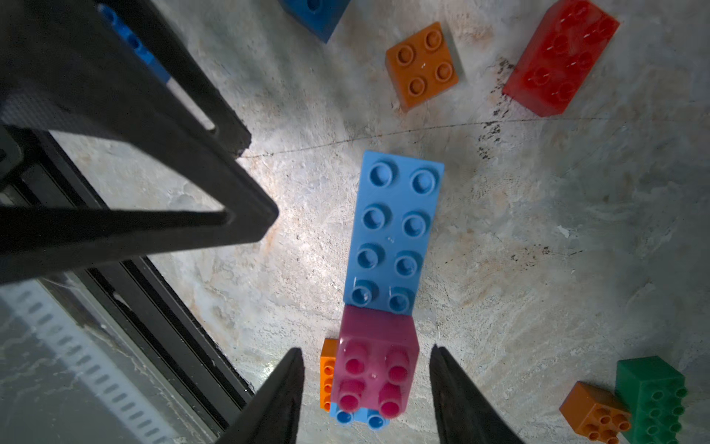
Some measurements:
- Could you tell me how far apart the pink brick near (x=376, y=365) and the green brick near (x=649, y=395) really are (cm)?
= 24.2
- What's farther from the viewpoint: the pink brick near (x=376, y=365) or the green brick near (x=649, y=395)?
= green brick
- How wide is the pink brick near (x=376, y=365), for grasping purposes (cm)?
= 3.1
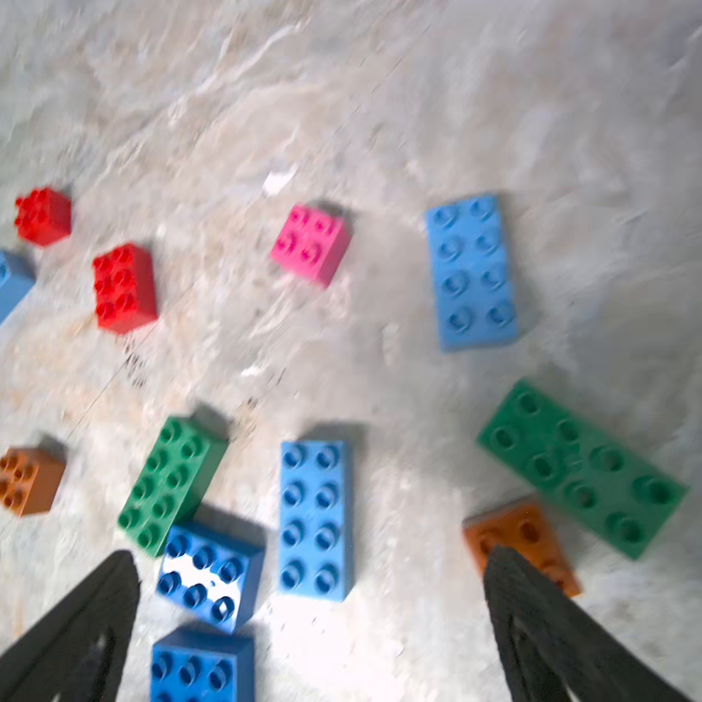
- Could you tell me how far apart the light blue oblong brick near (x=315, y=520) and the dark blue square brick near (x=207, y=571) really are (cm)?
= 6.1
- How wide is the light blue oblong brick near (x=315, y=520), for grasping purposes (cm)?
= 3.4
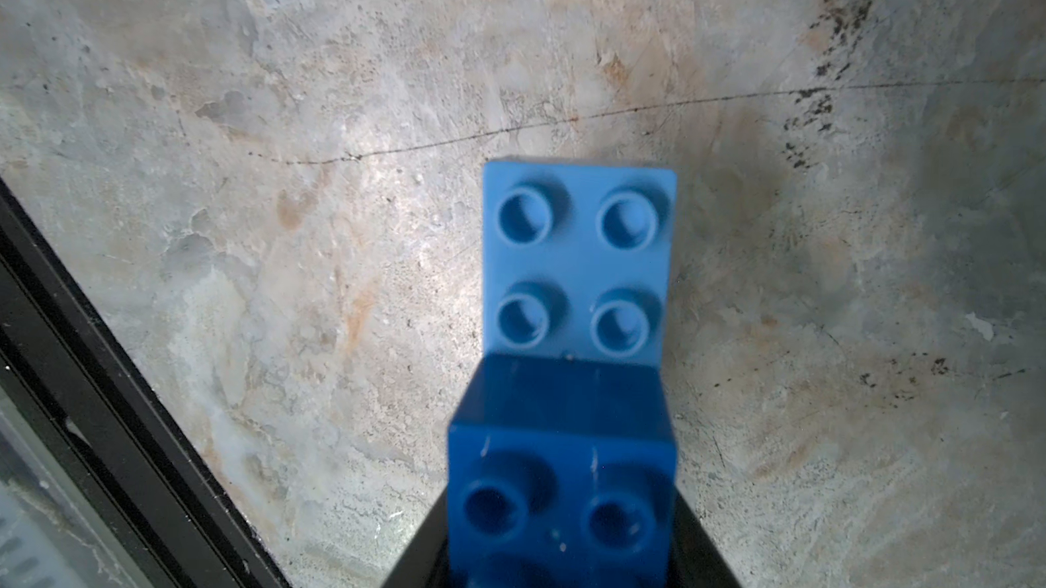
- Could you tell me how far apart the black frame rail near (x=74, y=365) and the light blue brick near (x=578, y=262) really are (cm)?
= 23.2
- How wide is the light blue brick near (x=578, y=262), for grasping purposes (cm)?
= 3.0
